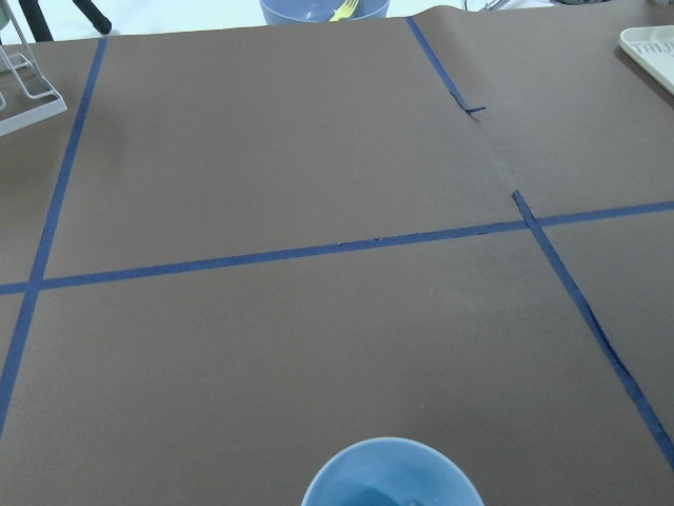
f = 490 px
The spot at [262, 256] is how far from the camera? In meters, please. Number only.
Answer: 0.390
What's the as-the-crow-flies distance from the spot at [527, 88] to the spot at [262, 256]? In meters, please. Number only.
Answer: 0.370
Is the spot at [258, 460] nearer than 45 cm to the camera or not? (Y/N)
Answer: Y
